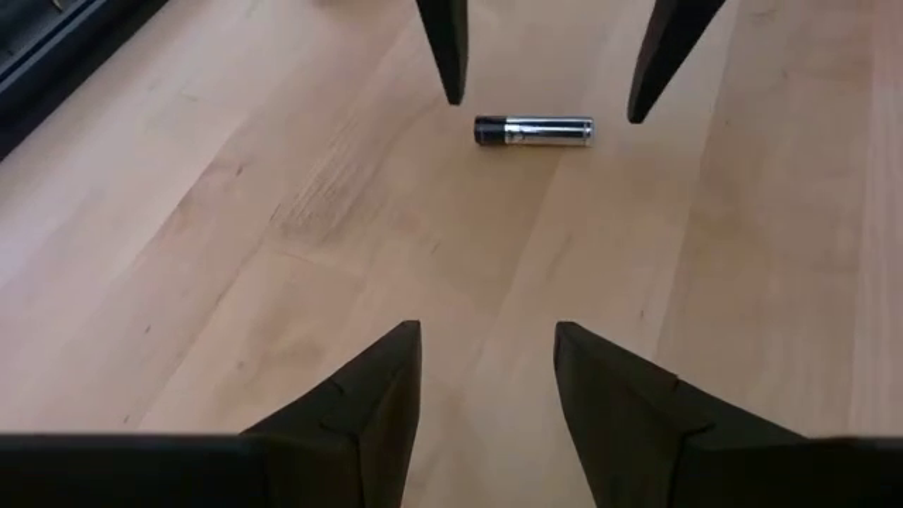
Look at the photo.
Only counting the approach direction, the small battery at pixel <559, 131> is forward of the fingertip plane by 76 millimeters.
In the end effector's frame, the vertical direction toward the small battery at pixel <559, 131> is up.
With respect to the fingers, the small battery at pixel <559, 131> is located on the right.
